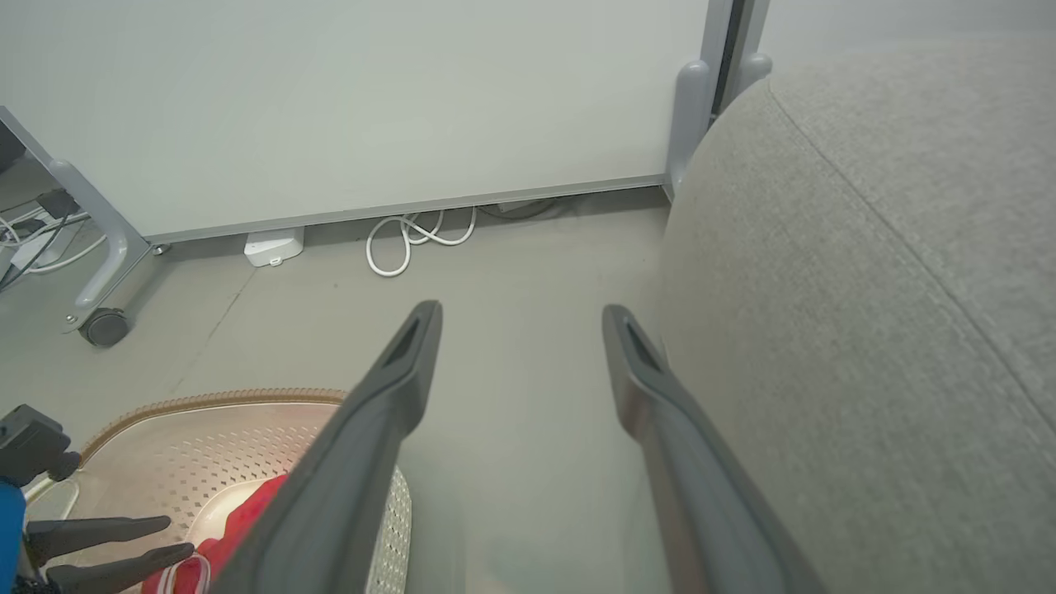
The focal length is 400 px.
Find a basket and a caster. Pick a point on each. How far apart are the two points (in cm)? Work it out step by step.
Basket: at (181, 459), depth ≈ 38.6 cm
Caster: at (104, 328), depth ≈ 61.6 cm
Difference across the image ≈ 35.2 cm
Depth difference = 61.6 - 38.6 = 23.0 cm
Distance = √(difference across the image² + depth difference²) = √(35.2² + 23.0²) = 42.0 cm
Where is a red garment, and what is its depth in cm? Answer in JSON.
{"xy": [214, 549], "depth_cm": 38.7}
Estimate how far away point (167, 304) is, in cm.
68.1
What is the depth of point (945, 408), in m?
0.112
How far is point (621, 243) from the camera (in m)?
0.645
